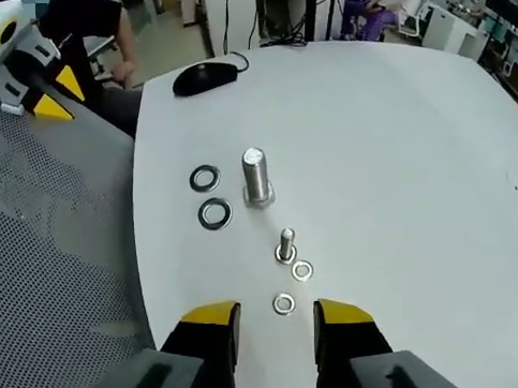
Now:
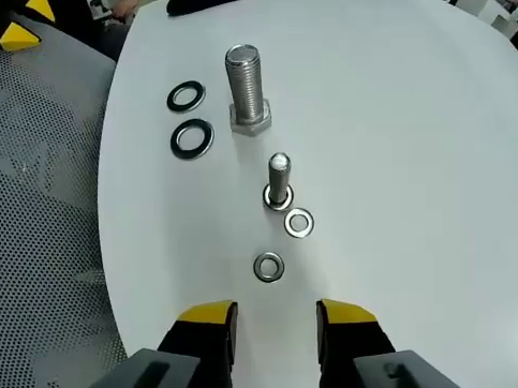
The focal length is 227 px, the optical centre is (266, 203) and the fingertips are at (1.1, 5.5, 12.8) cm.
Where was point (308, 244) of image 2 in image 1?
[311, 284]
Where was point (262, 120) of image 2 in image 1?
[268, 197]
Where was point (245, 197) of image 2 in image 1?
[260, 255]
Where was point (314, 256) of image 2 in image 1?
[316, 293]
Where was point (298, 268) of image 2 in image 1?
[305, 303]
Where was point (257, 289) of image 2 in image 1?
[274, 321]
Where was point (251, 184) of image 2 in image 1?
[264, 245]
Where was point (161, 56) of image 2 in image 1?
[176, 138]
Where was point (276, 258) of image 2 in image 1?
[288, 297]
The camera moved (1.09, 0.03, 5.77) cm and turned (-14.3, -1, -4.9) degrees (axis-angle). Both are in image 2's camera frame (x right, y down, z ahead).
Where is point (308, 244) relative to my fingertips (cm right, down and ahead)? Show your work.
Same point in image 1: (311, 284)
Lens distortion: too large to triangulate
Estimated depth ~ 14.2 cm
Right of the camera ~ 2.7 cm
Down from the camera ~ 2.7 cm
Offset = (right, down, depth) - fingertips = (2.7, 2.7, 14.2) - (1.1, 5.5, 12.8) = (1.6, -2.8, 1.4) cm
Between the fingers? no
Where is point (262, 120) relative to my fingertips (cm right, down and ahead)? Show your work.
Same point in image 1: (268, 197)
Lens distortion: too large to triangulate
Estimated depth ~ 15.2 cm
Right of the camera ~ -0.3 cm
Down from the camera ~ -5.8 cm
Offset = (right, down, depth) - fingertips = (-0.3, -5.8, 15.2) - (1.1, 5.5, 12.8) = (-1.4, -11.3, 2.4) cm
Between the fingers? no
